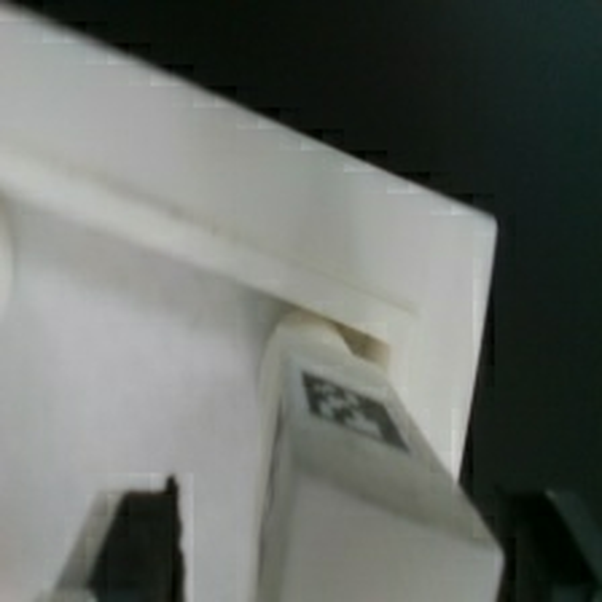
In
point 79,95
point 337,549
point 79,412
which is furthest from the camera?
point 79,412

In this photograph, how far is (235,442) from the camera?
15.2cm

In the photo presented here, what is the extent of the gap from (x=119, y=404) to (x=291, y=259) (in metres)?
0.07

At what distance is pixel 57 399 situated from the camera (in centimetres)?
14.4

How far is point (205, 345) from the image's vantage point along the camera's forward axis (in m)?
0.15

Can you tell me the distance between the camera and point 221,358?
0.15m

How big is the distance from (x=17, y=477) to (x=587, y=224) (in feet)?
0.69

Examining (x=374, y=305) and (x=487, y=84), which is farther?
(x=487, y=84)

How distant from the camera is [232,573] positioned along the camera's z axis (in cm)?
15.5

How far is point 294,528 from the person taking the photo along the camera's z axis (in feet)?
0.20

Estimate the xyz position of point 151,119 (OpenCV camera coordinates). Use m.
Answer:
(-0.042, -0.027, 0.115)

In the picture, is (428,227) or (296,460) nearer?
(296,460)

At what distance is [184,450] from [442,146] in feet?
0.36

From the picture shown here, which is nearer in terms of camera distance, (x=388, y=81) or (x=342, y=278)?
(x=342, y=278)

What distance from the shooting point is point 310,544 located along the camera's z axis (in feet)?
0.20

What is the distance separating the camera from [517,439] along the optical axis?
16.5 centimetres

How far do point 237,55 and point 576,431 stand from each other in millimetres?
152

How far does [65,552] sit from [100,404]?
33 millimetres

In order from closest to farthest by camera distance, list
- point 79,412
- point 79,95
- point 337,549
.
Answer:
point 337,549
point 79,95
point 79,412

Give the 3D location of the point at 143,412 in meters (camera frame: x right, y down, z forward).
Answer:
(-0.056, 0.023, 0.147)

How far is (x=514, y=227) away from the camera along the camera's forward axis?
6.24 inches

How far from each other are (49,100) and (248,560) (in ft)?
0.34

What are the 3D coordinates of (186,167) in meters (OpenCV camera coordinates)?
(-0.033, -0.020, 0.117)
